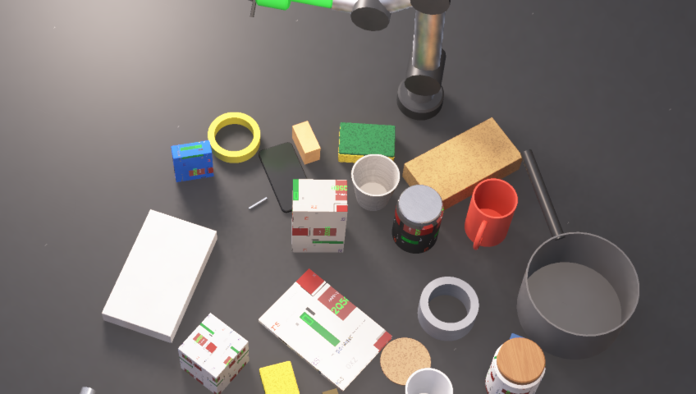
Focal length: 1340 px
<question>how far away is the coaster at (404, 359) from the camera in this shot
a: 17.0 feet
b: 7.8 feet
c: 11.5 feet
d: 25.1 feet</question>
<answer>b: 7.8 feet</answer>
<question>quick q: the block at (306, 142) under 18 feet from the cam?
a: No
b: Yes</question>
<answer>b: Yes</answer>
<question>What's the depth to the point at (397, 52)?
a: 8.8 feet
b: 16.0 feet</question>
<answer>a: 8.8 feet</answer>
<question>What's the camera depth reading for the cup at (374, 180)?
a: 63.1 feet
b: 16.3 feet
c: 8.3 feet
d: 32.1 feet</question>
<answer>c: 8.3 feet</answer>
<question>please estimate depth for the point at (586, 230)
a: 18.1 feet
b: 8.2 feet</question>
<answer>b: 8.2 feet</answer>
